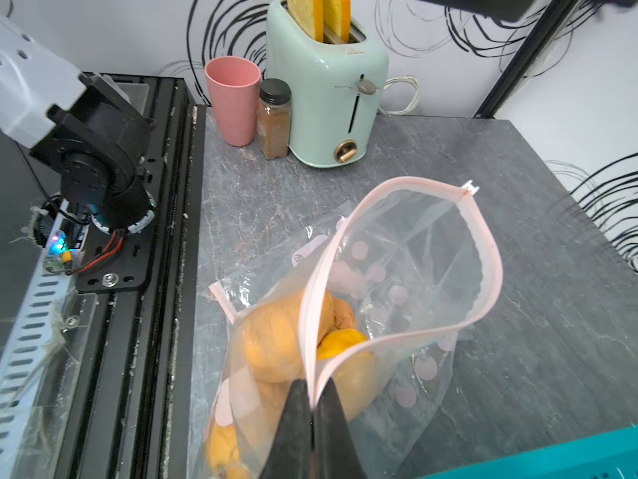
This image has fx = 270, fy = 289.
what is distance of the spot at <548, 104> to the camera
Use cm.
59cm
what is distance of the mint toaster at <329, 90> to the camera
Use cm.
34cm
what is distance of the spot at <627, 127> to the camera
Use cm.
48cm
